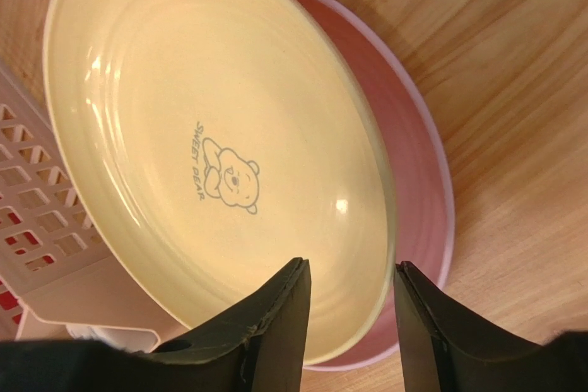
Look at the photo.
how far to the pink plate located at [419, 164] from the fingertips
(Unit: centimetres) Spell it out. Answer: Six centimetres
